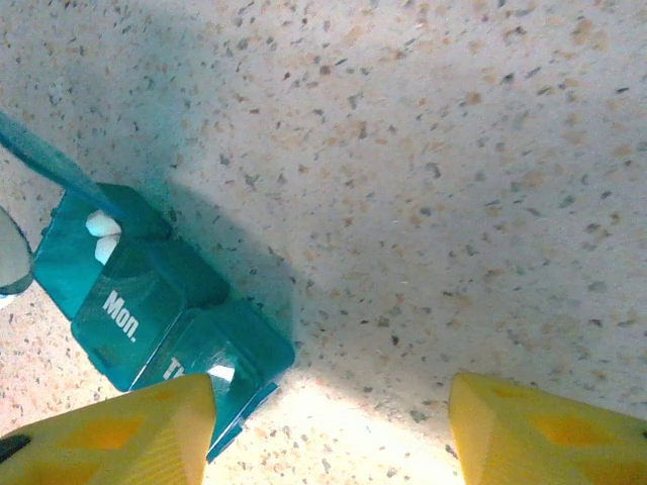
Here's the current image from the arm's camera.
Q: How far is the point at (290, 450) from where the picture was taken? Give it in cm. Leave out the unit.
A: 12.0
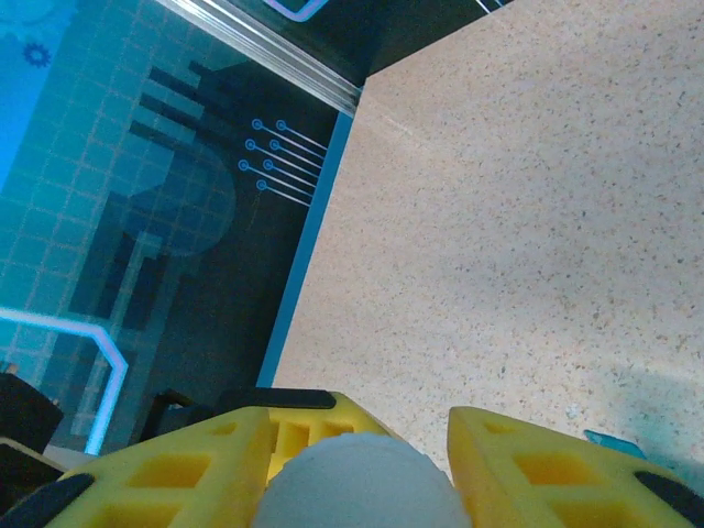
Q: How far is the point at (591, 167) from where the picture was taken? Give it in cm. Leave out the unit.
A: 34.9
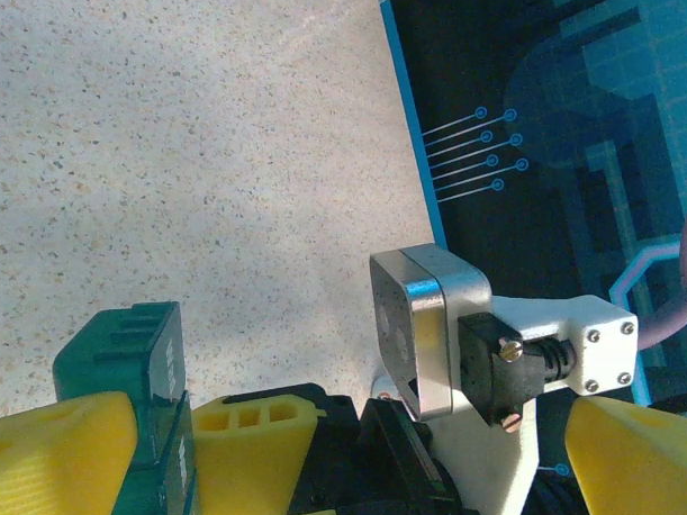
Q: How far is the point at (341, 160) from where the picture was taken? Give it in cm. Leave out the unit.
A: 48.0
